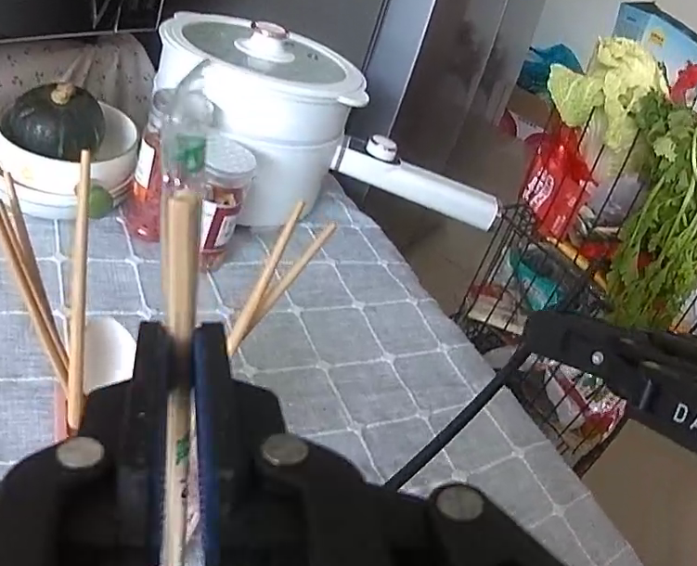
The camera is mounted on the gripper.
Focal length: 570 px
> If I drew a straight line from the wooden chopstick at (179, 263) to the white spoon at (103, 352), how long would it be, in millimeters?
Around 176 mm, point to point.
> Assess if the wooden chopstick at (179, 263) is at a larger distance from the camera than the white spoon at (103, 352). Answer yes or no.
No
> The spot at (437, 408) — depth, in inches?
Maybe 20.4 in.
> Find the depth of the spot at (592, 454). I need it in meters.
I'd say 0.685 m.
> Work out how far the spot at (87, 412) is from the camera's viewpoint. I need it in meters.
The camera is 0.087 m from the spot at (87, 412).
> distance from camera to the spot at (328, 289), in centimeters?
59.8 cm from the camera.
